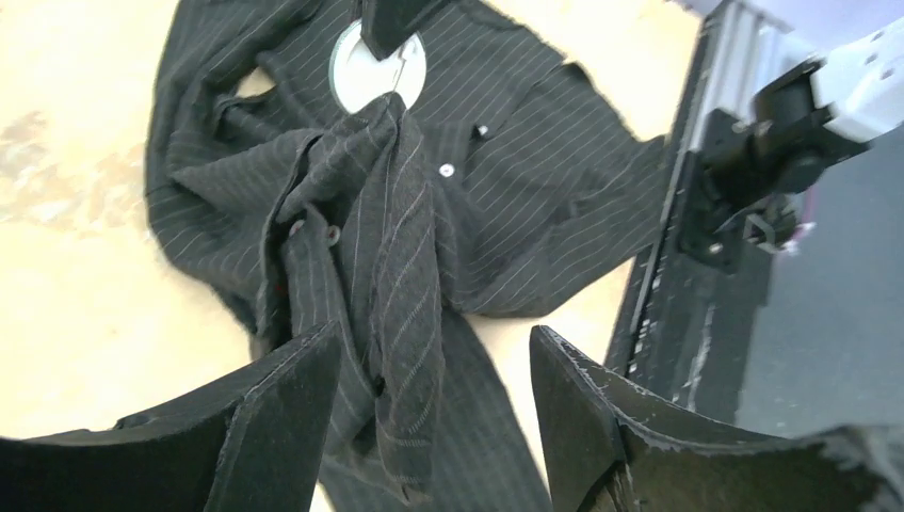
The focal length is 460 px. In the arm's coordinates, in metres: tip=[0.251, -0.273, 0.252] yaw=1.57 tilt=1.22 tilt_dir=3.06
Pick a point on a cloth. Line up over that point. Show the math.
Cloth: at (377, 221)
Where the gripper would land: (420, 351)
Gap right in the picture ~ -0.020 m
Gap up in the picture ~ 0.055 m
Picture right, in the arm's axes = (cos(yaw), sin(yaw)) = (cos(1.57), sin(1.57)) = (0.001, 1.000)
Picture up, in the arm's axes = (-sin(yaw), cos(yaw)) = (-1.000, 0.001)
Move = gap right * picture right + gap up * picture up = -0.020 * (0.001, 1.000) + 0.055 * (-1.000, 0.001) = (-0.055, -0.020) m
New position = tip + move = (0.251, -0.273) + (-0.055, -0.020) = (0.196, -0.293) m
Length of the move = sqrt((-0.055)**2 + (-0.020)**2) = 0.059 m
Already lined up (within 0.02 m)? 0.059 >= 0.02, so no
